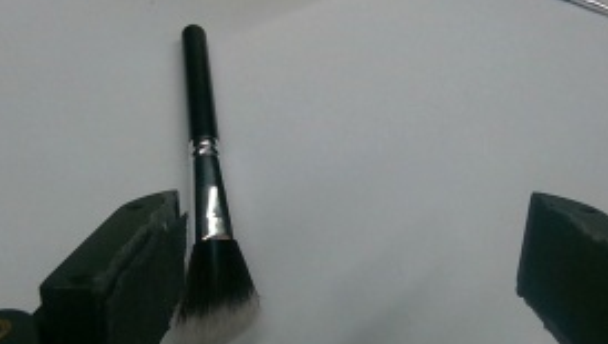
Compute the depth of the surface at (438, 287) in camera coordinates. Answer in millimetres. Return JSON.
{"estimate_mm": 173}
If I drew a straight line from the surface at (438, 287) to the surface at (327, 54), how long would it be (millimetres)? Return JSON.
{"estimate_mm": 131}
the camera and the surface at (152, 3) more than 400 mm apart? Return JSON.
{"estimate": false}
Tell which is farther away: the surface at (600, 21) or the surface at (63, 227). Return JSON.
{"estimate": "surface at (600, 21)"}
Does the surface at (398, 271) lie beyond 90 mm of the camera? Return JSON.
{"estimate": true}
